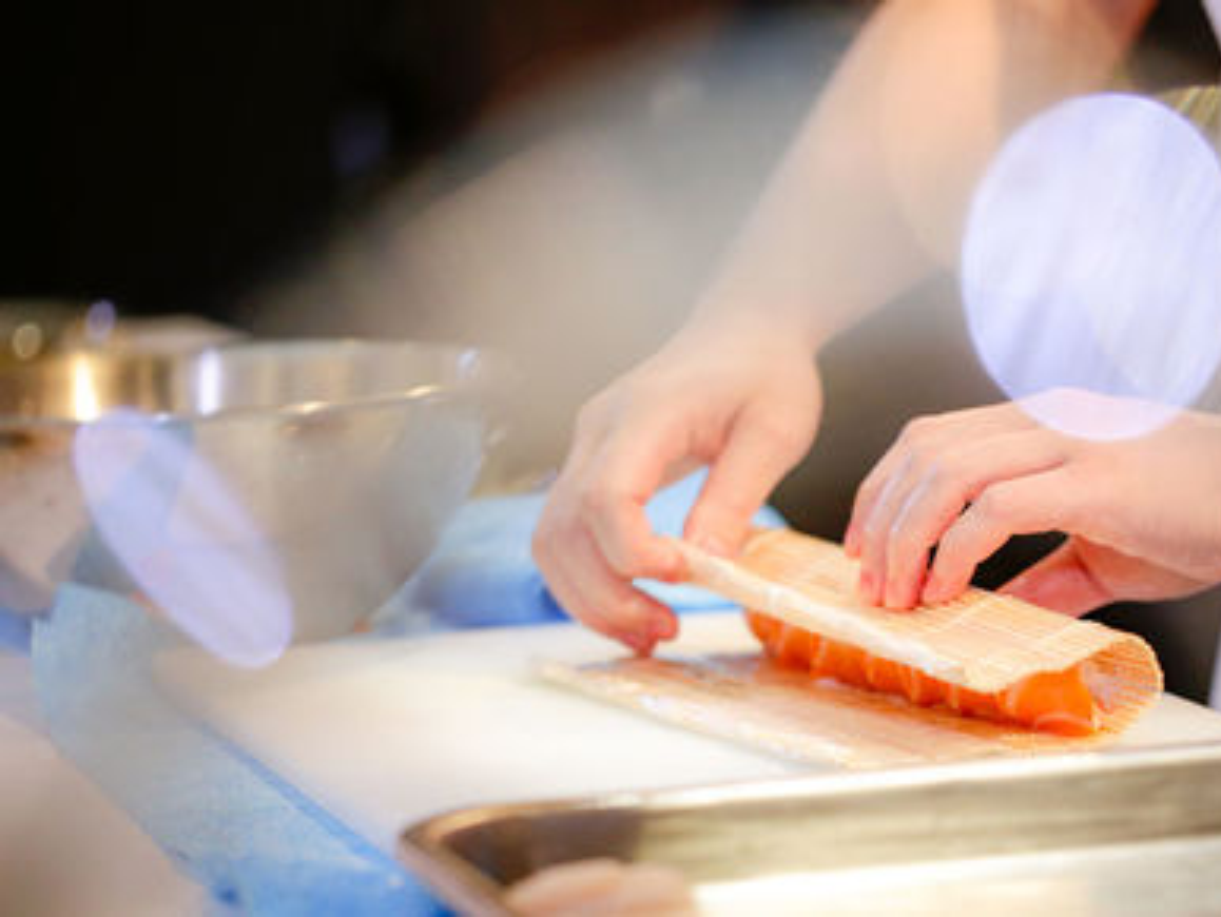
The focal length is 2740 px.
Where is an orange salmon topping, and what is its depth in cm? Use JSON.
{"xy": [928, 690], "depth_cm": 110.3}
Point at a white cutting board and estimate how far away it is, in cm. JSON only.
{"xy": [488, 719], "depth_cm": 112.8}
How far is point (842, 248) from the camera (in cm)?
134.2
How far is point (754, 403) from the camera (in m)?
1.258
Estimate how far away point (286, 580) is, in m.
1.203
